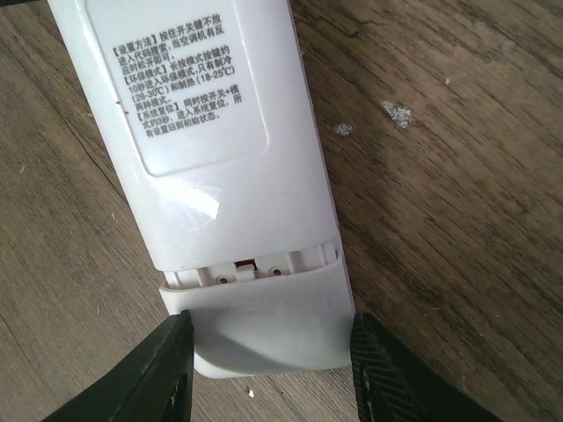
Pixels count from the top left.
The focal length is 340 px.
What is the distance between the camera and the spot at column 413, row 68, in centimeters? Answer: Approx. 10.0 cm
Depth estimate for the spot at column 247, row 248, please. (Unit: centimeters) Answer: Approx. 8.7 cm
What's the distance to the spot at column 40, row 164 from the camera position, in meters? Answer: Approx. 0.154 m
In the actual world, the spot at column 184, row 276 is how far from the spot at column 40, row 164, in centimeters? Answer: Approx. 10.8 cm
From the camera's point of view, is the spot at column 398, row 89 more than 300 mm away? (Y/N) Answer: N
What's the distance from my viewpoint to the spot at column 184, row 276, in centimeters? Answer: Approx. 9.5 cm
